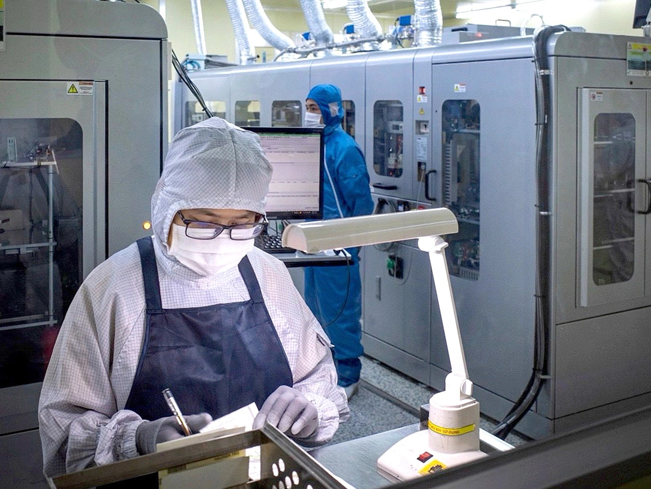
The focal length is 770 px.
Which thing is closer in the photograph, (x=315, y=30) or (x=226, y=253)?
(x=226, y=253)

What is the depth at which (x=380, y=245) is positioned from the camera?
4153mm

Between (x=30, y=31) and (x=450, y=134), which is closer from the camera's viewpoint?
(x=30, y=31)

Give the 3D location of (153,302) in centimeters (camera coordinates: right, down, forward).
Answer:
(-35, 12, 156)

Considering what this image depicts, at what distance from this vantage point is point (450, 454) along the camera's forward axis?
3.67ft

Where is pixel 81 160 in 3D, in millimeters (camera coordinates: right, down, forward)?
(-747, -256, 2353)

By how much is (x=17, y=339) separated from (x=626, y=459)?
2.13 m

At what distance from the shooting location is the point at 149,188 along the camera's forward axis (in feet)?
7.96

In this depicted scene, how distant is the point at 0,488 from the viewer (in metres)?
2.38

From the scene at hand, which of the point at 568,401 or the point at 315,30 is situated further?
the point at 315,30

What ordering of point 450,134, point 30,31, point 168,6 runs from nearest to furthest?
point 30,31, point 450,134, point 168,6

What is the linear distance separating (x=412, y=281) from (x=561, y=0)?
4249 mm

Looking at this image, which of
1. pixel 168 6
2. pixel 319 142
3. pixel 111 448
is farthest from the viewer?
pixel 168 6

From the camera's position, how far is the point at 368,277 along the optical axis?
14.2 feet

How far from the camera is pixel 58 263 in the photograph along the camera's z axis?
2.41 meters

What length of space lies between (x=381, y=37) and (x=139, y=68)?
95.5 inches

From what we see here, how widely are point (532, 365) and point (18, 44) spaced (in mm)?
2352

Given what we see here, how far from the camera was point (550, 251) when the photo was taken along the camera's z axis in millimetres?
3225

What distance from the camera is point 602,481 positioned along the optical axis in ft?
1.97

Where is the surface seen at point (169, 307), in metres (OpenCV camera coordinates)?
(-0.32, 0.13, 1.57)

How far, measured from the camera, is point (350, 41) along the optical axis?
4.74 metres

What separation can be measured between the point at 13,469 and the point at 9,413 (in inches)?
7.0

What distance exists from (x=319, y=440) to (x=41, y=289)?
1.27 m
